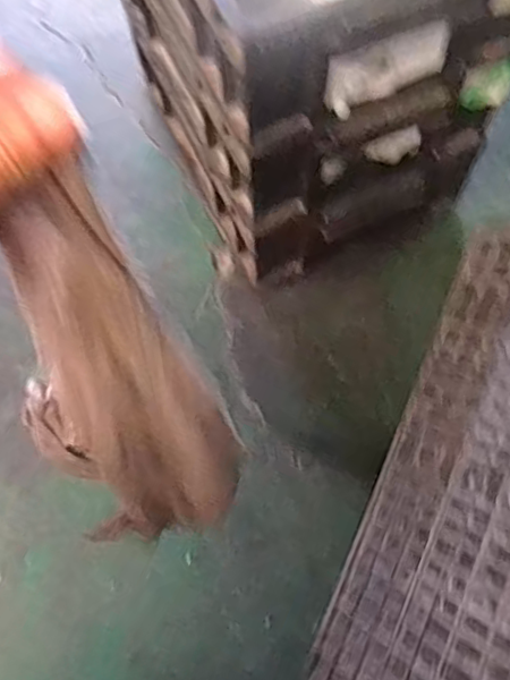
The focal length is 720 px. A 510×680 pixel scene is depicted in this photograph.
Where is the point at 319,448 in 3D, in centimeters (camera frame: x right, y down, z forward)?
(6.0, 10.0, 66.8)

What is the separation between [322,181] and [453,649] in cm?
38.1

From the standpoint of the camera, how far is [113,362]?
358 mm

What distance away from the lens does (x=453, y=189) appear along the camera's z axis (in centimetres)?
70.9

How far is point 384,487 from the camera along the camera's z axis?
46.2cm

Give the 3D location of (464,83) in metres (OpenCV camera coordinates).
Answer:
(0.168, -0.206, 0.562)

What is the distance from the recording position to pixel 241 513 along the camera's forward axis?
24.85 inches

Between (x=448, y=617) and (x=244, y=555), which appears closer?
(x=448, y=617)

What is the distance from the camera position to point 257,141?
0.520 meters

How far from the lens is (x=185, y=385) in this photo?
379 millimetres

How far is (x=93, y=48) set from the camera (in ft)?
2.866

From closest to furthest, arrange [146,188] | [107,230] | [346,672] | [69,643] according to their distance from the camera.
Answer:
[107,230], [346,672], [69,643], [146,188]

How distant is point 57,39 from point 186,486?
672 millimetres

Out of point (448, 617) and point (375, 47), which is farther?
point (375, 47)

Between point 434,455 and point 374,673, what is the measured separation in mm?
130

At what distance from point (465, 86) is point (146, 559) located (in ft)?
1.555

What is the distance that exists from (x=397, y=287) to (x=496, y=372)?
293 millimetres

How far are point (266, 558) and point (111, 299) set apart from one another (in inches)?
14.50

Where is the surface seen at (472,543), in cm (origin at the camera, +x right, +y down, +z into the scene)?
(11.9, 11.1, 38.8)

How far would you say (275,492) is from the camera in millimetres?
636

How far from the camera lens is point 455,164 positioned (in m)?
0.673

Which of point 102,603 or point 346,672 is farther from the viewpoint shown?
point 102,603

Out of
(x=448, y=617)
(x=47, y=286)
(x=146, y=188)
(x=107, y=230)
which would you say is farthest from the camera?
(x=146, y=188)
